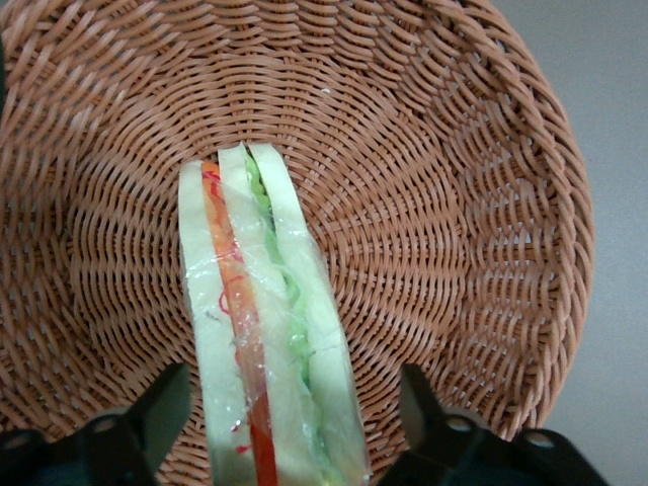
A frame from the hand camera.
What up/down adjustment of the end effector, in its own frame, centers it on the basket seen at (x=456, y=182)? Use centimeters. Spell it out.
up eight centimetres
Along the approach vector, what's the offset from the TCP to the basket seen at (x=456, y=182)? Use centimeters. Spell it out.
six centimetres
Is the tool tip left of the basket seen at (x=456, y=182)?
yes
